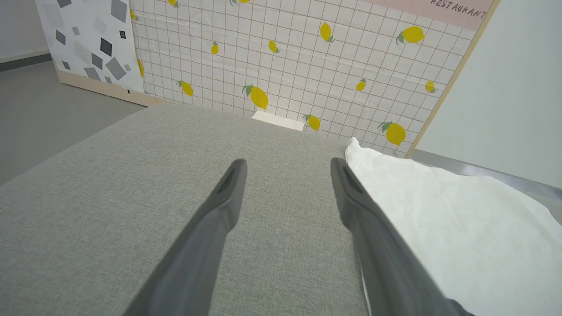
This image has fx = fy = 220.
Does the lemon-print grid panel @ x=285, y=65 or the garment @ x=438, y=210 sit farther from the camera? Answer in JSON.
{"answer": "lemon-print grid panel"}
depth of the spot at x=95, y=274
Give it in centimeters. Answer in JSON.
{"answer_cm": 16.4}
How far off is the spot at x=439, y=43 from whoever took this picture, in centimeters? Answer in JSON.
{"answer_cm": 70.3}
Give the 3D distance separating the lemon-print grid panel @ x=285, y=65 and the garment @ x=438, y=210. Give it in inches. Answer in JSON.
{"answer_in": 28.6}
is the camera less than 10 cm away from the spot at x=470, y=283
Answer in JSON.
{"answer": false}
